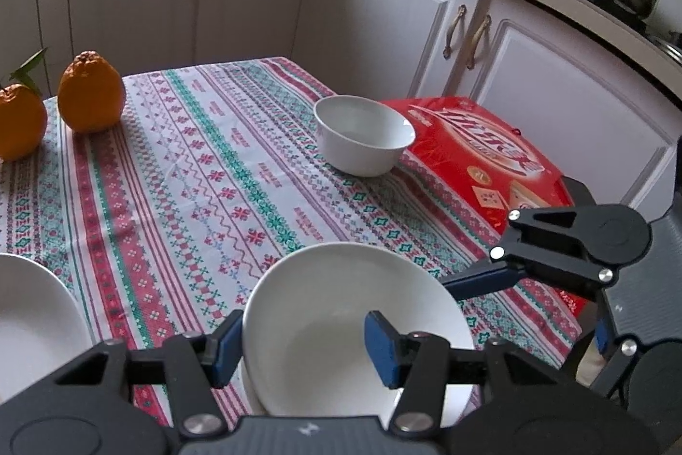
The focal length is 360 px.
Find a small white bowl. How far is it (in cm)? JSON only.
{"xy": [363, 132], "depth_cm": 40.4}
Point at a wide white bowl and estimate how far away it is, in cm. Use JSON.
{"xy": [341, 319], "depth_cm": 19.2}
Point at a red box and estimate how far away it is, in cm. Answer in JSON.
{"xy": [477, 154], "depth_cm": 49.1}
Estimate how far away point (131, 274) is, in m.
0.245
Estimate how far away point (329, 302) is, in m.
0.191
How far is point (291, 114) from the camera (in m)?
0.440
